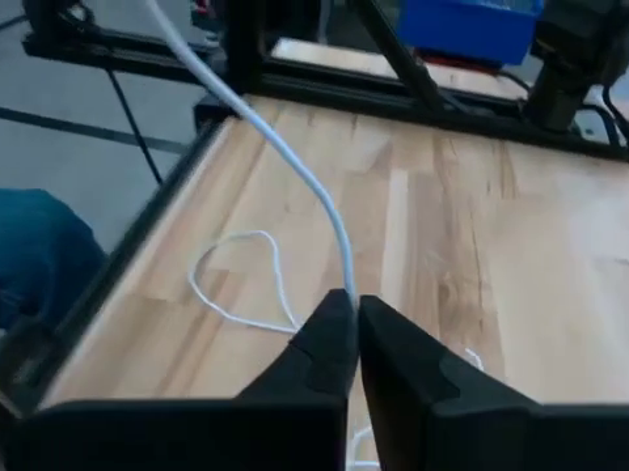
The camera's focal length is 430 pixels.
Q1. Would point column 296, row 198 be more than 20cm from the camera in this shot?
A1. Yes

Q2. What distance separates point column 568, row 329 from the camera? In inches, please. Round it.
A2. Approximately 12in

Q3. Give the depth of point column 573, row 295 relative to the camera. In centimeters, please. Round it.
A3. Approximately 33cm

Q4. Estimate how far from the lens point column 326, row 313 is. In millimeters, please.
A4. Approximately 90mm

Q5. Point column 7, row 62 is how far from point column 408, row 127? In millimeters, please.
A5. Approximately 2304mm

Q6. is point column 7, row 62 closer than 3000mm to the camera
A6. Yes

